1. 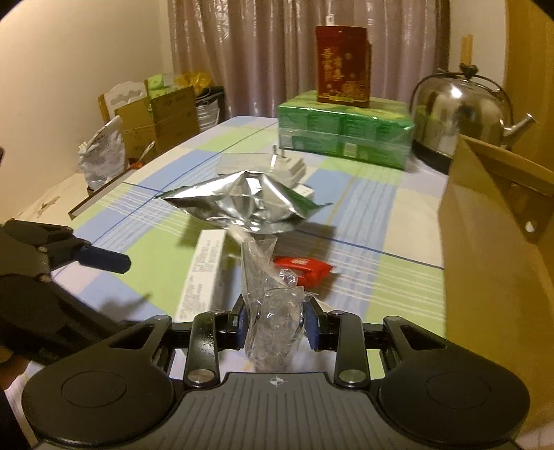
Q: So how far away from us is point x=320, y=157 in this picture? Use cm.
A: roughly 48.3 centimeters
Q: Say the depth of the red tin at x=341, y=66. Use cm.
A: roughly 40.6 centimeters
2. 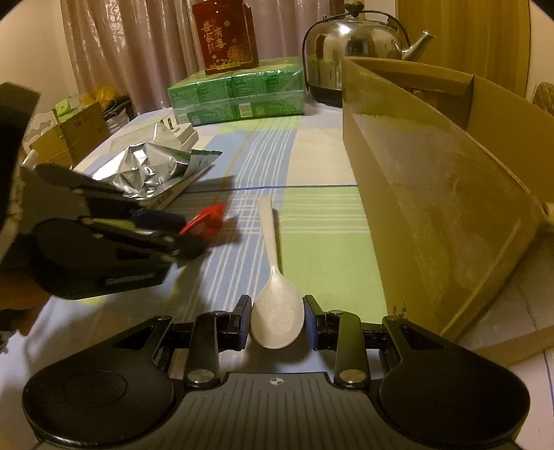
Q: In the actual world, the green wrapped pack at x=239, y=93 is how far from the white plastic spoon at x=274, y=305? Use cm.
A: roughly 42.1 centimeters
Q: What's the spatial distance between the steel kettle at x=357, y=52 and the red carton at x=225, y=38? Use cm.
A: roughly 26.2 centimeters
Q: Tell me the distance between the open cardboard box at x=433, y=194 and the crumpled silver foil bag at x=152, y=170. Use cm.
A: roughly 24.3 centimeters
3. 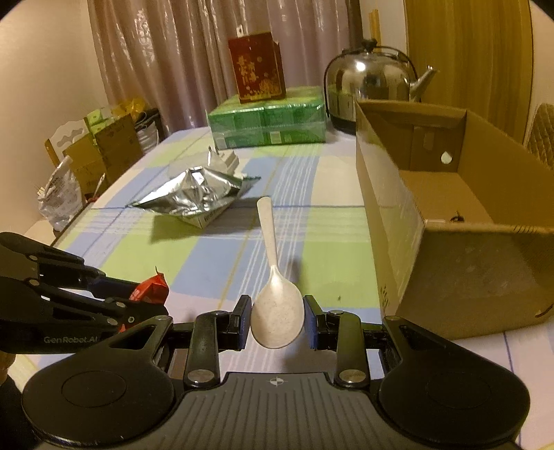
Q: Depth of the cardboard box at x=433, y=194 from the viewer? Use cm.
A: roughly 35.8 centimeters
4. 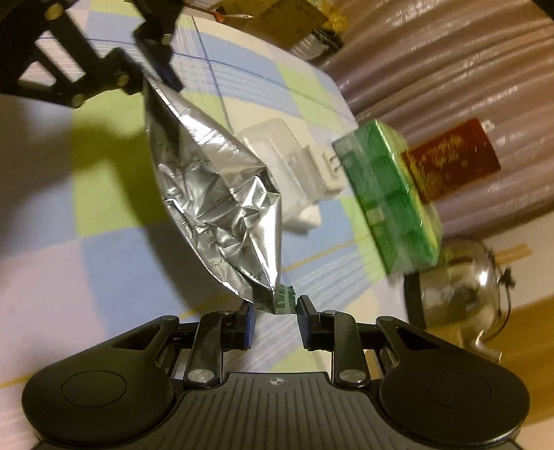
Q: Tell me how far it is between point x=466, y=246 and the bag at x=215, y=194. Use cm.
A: roughly 51.6 centimeters
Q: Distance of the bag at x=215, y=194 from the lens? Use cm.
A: roughly 11.1 centimeters
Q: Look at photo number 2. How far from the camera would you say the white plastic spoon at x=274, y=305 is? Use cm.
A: roughly 14.1 centimeters
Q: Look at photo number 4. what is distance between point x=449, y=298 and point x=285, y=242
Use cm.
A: roughly 37.6 centimeters
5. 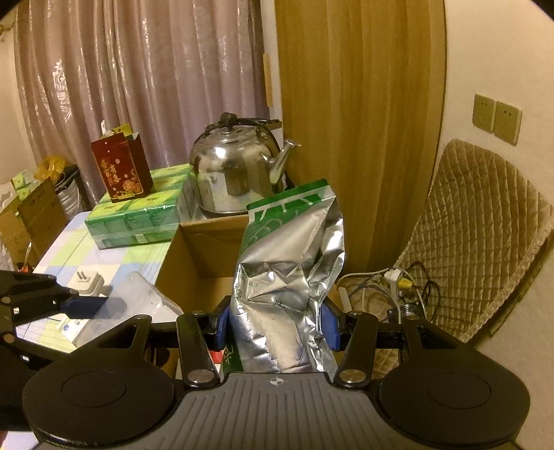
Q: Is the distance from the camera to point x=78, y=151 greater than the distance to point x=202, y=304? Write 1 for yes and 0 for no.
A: 1
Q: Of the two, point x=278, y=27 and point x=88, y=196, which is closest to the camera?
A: point x=278, y=27
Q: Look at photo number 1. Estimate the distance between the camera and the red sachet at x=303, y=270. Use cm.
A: roughly 23.9 centimeters
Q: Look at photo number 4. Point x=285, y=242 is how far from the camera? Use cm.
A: roughly 25.3 centimeters
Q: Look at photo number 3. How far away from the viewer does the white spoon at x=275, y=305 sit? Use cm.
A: roughly 14.1 centimeters
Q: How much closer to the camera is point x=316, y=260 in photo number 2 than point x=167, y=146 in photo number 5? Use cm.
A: 120.0 centimeters
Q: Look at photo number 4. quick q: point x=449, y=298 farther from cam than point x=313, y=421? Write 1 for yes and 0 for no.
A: 1
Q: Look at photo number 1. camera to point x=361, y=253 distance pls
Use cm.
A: roughly 28.5 centimeters
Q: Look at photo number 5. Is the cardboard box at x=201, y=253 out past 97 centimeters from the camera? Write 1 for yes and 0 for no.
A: 0
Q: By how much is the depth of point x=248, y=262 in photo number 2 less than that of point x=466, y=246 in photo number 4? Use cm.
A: 21.1 centimeters
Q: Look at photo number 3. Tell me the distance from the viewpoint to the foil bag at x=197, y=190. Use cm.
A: roughly 34.1 centimeters
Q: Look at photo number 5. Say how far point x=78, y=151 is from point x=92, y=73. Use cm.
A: roughly 54.1 centimeters
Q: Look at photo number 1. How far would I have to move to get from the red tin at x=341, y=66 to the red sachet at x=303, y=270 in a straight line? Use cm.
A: roughly 41.3 centimeters
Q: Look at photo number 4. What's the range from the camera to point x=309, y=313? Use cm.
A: roughly 10.9 centimeters
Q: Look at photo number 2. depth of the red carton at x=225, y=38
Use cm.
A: roughly 38.4 centimeters
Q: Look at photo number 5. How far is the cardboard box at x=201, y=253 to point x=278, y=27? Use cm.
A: roughly 55.9 centimeters
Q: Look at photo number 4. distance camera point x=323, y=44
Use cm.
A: roughly 111.3 centimeters
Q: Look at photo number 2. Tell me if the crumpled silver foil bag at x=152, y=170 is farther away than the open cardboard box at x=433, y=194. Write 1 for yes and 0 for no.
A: 1
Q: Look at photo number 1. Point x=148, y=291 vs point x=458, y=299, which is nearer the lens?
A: point x=458, y=299
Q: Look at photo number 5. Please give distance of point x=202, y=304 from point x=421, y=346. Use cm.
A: roughly 40.7 centimeters
